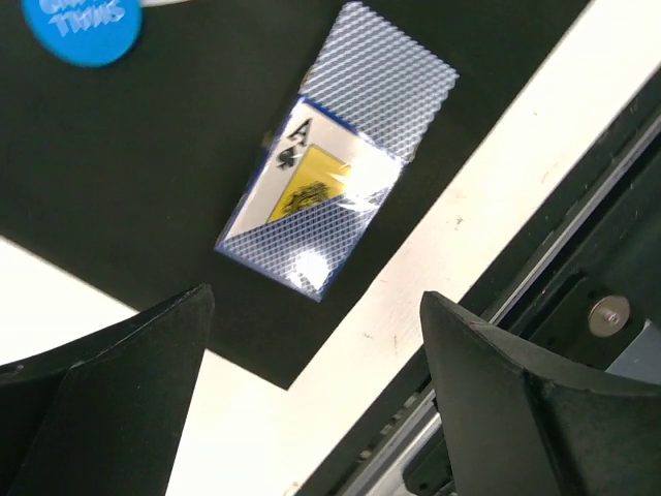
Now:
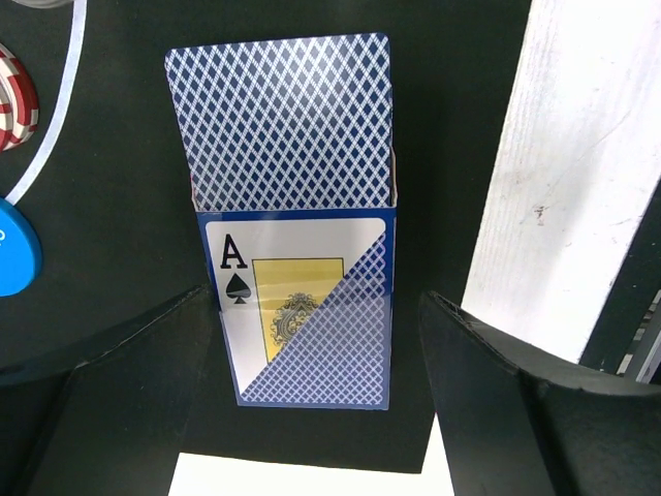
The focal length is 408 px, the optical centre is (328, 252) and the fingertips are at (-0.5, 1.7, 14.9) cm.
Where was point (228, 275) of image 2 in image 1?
[288, 144]
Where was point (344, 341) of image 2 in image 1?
[321, 235]
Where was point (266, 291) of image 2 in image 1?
[303, 171]
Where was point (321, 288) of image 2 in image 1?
[336, 188]
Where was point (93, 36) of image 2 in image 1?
out of view
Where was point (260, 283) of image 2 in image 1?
[303, 163]
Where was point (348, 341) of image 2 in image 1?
[324, 237]
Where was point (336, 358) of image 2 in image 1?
[308, 245]
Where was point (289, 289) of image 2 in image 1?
[317, 177]
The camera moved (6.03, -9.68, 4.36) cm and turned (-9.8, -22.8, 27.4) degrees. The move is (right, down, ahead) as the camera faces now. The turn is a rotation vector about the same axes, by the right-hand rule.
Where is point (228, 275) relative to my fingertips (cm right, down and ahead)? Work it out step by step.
In image 1: (288, 144)
Lens distortion: small
With the camera's turn undone = (288, 144) rotated by (9.8, 22.8, -27.4) degrees = (383, 58)
Parallax in y = 58 - 275 = -217 px
Pixels from centre = 58 - 252 = -194 px
Depth = (focal length × move down - pixels from centre × move ahead) / parallax = (408 × (-9.68) - (-194) × 4.36) / (-217) = (-3949.44 - (-845.84)) / (-217) = -3103.6 / (-217) = 14.3 cm
Right of the camera = (x - centre x) × depth / focal length = (228 - 328) × 14.3 / 408 = -3.5 cm
Down from the camera = (y - centre y) × depth / focal length = (275 - 252) × 14.3 / 408 = 0.8 cm
From the fingertips = (right, down, depth) - fingertips = (-3.5, 0.8, 14.3) - (-0.5, 1.7, 14.9) = (-3.0, -0.9, -0.6) cm
Would the fingertips close on that exact spot? maybe
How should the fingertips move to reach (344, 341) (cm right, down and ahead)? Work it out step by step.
In image 1: (321, 235)
Lens distortion: small
With the camera's turn undone = (321, 235) rotated by (9.8, 22.8, -27.4) degrees = (461, 127)
Parallax in y = 127 - 341 = -214 px
Pixels from centre = 127 - 252 = -125 px
Depth = (focal length × move down - pixels from centre × move ahead) / parallax = (408 × (-9.68) - (-125) × 4.36) / (-214) = (-3949.44 - (-545)) / (-214) = -3404.44 / (-214) = 15.9 cm
Right of the camera = (x - centre x) × depth / focal length = (344 - 328) × 15.9 / 408 = 0.6 cm
Down from the camera = (y - centre y) × depth / focal length = (341 - 252) × 15.9 / 408 = 3.5 cm
From the fingertips = (right, down, depth) - fingertips = (0.6, 3.5, 15.9) - (-0.5, 1.7, 14.9) = (1.1, 1.8, 1.0) cm
Would the fingertips close on that exact spot? no
